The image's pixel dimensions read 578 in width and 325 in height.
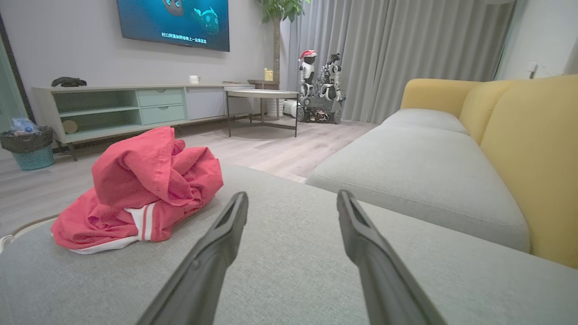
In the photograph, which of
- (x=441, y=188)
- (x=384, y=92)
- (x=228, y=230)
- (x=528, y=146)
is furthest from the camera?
(x=384, y=92)

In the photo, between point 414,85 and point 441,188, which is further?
point 414,85

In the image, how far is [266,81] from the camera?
10.057ft

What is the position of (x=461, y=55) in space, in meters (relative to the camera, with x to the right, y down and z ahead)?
(2.214, -1.610, 2.776)

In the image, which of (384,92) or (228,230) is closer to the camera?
(228,230)

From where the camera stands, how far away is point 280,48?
3561mm

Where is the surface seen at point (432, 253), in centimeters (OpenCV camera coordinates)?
(19.6, 10.1, 30.1)

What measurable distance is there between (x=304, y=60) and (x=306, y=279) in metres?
3.909

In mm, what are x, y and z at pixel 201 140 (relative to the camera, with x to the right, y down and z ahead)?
(-872, -402, 2207)

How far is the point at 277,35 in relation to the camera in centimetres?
325.1

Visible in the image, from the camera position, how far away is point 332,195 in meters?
0.482

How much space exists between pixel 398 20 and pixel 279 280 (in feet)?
12.844

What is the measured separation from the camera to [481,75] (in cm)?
272.5

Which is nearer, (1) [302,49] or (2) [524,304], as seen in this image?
(2) [524,304]

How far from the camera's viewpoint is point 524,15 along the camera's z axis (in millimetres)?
1992

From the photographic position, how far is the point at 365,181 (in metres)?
0.615

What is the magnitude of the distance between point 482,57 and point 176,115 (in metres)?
3.658

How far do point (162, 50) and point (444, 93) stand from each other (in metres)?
2.918

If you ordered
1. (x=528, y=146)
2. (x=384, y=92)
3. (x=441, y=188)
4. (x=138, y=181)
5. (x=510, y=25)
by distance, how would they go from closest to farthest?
(x=138, y=181) < (x=441, y=188) < (x=528, y=146) < (x=510, y=25) < (x=384, y=92)

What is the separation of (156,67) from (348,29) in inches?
110.32

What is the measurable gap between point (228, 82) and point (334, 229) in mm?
3048

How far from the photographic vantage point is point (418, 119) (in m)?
1.656

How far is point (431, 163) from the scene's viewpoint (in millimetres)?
693
